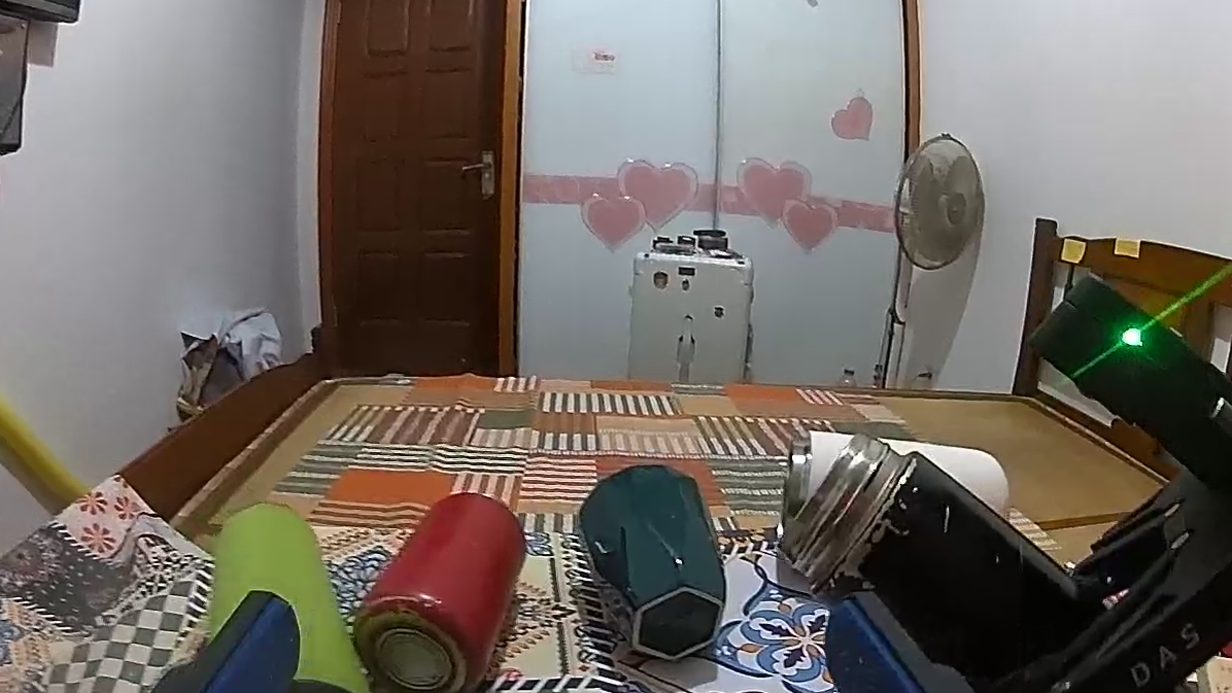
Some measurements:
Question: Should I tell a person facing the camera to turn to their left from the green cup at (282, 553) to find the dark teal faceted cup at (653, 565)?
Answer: Yes.

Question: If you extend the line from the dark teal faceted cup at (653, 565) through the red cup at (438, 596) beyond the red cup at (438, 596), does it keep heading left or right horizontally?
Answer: Left.

